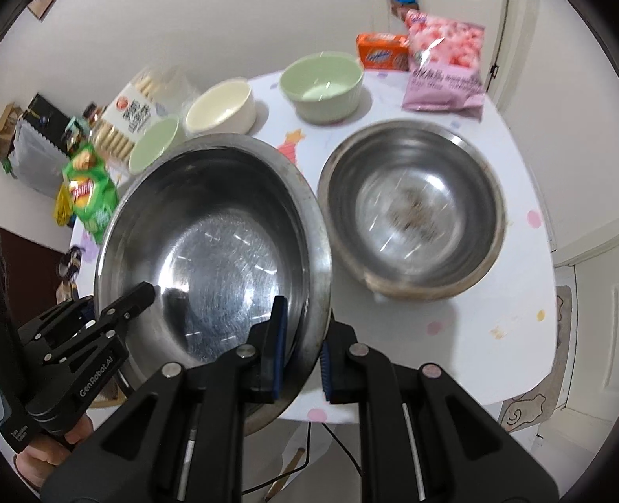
Compute the depth of the spot at (423, 324) in camera coordinates. Roughly is fine. Answer in a sentence.
=> The photo places the spot at (423, 324) at a depth of 21 cm.
Distance, the spot at (287, 182) to the spot at (115, 347)? Roughly is fine. Answer in a sentence.
=> Measured point to point, the spot at (287, 182) and the spot at (115, 347) are 13 cm apart.
Say how far the spot at (379, 228) is from the spot at (177, 223). Roughly is fine. Answer in a sentence.
=> The 3D distance between the spot at (379, 228) and the spot at (177, 223) comes to 19 cm.
Find which of the spot at (177, 223) and the spot at (212, 72) lies farther from the camera. Answer in a sentence.
=> Of the two, the spot at (177, 223) and the spot at (212, 72), the farther is the spot at (212, 72).
The spot at (379, 228) and the spot at (110, 193): which is further from the camera? Answer in a sentence.
=> Of the two, the spot at (379, 228) and the spot at (110, 193), the farther is the spot at (110, 193).
